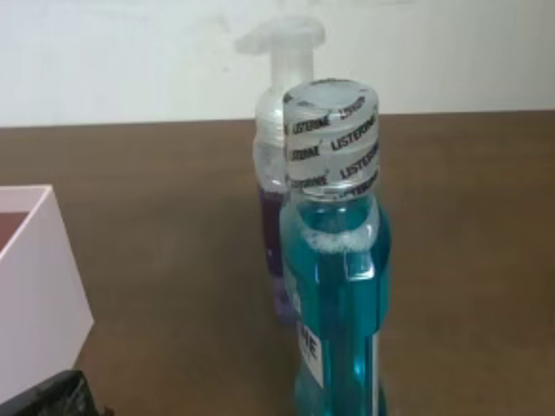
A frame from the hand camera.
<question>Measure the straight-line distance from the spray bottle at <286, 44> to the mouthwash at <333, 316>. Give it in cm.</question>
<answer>42.3</answer>
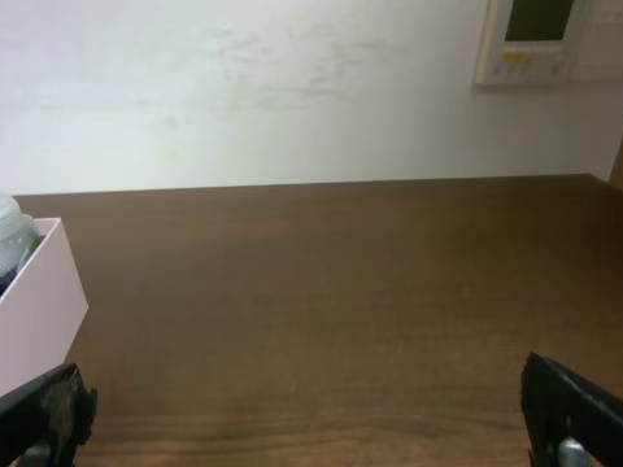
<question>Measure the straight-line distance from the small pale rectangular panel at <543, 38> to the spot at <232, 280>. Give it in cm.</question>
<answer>52.6</answer>
